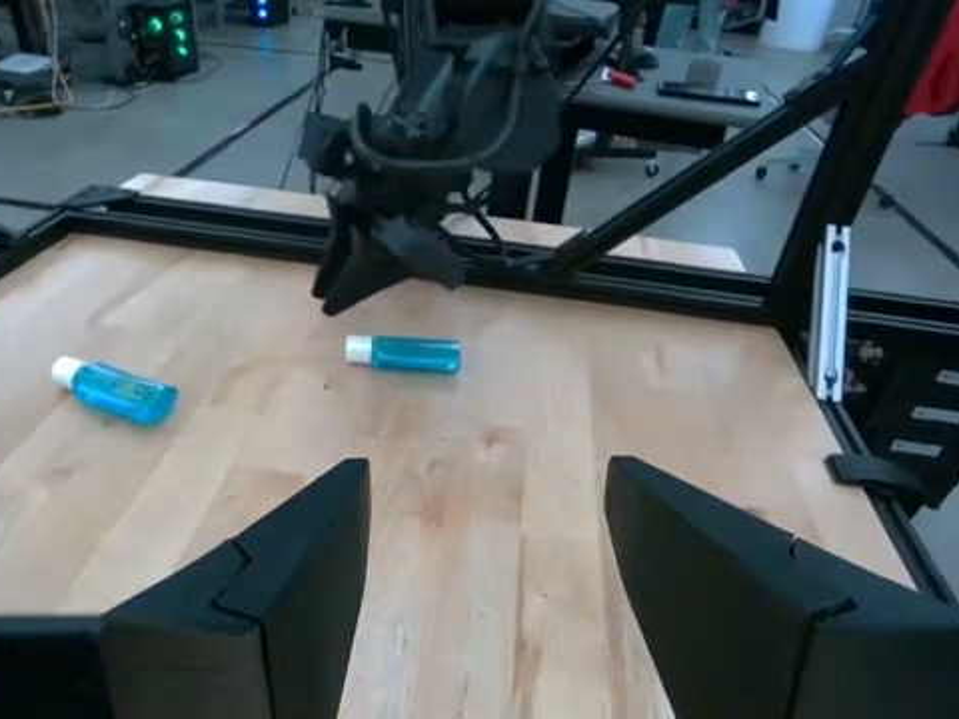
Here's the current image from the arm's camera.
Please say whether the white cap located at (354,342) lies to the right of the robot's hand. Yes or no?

No.

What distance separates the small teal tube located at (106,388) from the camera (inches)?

17

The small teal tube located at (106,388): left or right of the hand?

left

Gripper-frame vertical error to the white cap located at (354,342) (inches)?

down by 4

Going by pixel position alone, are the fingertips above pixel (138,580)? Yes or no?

Yes.

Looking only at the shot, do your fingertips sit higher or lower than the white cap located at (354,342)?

Lower.

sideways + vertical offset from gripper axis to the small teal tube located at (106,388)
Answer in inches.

left by 9 / down by 4

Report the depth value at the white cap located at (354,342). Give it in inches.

20

